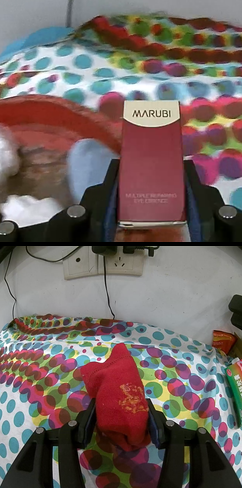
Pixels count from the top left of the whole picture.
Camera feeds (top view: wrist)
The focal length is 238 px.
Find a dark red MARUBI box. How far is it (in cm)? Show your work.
Position in the image: (150, 161)
Opposite edges: (120, 164), (183, 163)
Size in pixels = sqrt((183 - 120)^2 + (164 - 163)^2) = 63 px
Physical size ≈ 2.7 cm
Distance = focal length * physical size / size in pixels = 238 * 2.7 / 63 = 10.2 cm
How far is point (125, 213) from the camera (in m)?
0.087
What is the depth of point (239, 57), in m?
0.300
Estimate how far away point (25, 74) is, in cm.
27.1
